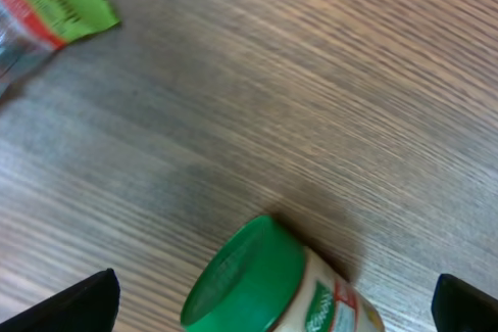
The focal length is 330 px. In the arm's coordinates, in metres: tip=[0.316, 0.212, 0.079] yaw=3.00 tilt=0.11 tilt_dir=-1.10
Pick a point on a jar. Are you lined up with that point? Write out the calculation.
Jar: pixel (272, 302)
Where the gripper would land: (286, 178)
Offset right in the image ≈ -0.002 m
Offset up in the image ≈ -0.022 m
Image right, in the arm's axes = (cos(yaw), sin(yaw)) = (cos(3.00), sin(3.00)) = (-0.990, 0.141)
Image up, in the arm's axes = (-sin(yaw), cos(yaw)) = (-0.141, -0.990)
Move = offset right × image right + offset up × image up = -0.002 × (-0.990, 0.141) + (-0.022) × (-0.141, -0.990) = (0.005, 0.021) m
Goal = tip + move = (0.316, 0.212) + (0.005, 0.021) = (0.321, 0.233) m
Length of the move = √(0.005² + 0.021²) = 0.022 m
Lined up (within 0.02 m)? 0.022 ≥ 0.02, so no
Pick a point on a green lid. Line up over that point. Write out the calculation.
Green lid: pixel (245, 287)
Where the gripper would land: (286, 178)
Offset right in the image ≈ -0.013 m
Offset up in the image ≈ -0.018 m
Image right, in the arm's axes = (cos(yaw), sin(yaw)) = (cos(3.00), sin(3.00)) = (-0.990, 0.141)
Image up, in the arm's axes = (-sin(yaw), cos(yaw)) = (-0.141, -0.990)
Move = offset right × image right + offset up × image up = -0.013 × (-0.990, 0.141) + (-0.018) × (-0.141, -0.990) = (0.015, 0.016) m
Goal = tip + move = (0.316, 0.212) + (0.015, 0.016) = (0.331, 0.228) m
Length of the move = √(0.015² + 0.016²) = 0.022 m
Lined up to begin with (within 0.02 m)? 0.022 ≥ 0.02, so no
